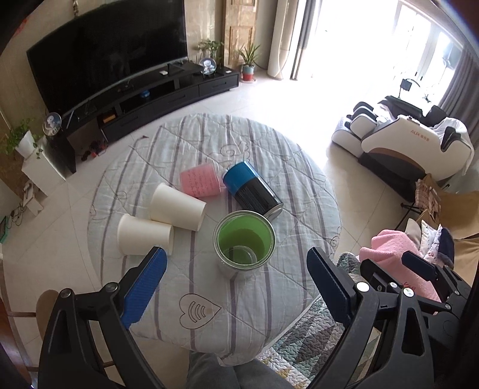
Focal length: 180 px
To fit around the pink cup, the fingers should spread 68 millimetres.
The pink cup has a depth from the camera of 321 millimetres.
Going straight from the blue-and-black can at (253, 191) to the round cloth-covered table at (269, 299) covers 185 millimetres.
